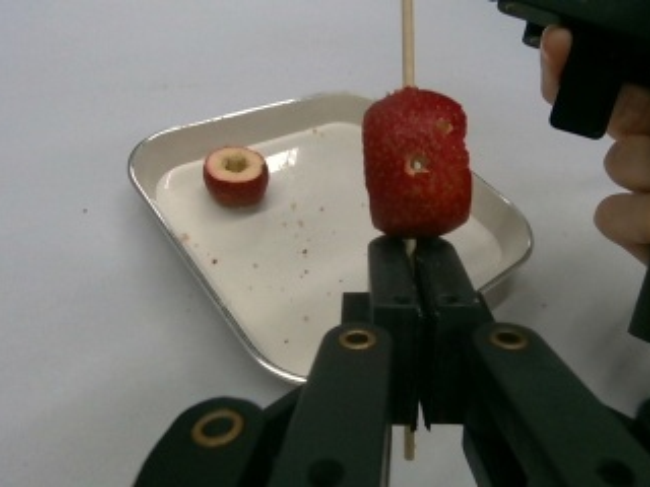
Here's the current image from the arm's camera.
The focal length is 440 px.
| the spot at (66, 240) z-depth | 189 mm |
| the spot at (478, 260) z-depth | 211 mm |
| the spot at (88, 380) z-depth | 151 mm |
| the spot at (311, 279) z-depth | 188 mm |
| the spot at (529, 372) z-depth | 60 mm |
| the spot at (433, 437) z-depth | 152 mm |
